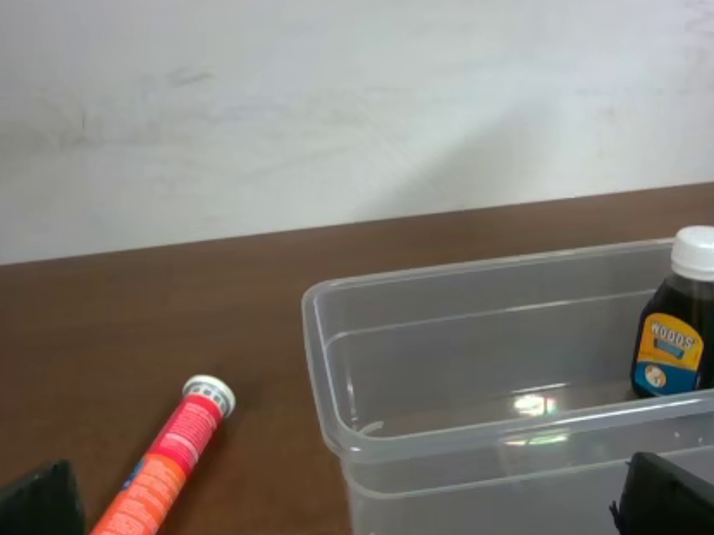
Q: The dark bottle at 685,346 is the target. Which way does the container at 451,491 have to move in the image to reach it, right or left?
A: right
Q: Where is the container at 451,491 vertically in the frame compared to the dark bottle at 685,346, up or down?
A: down
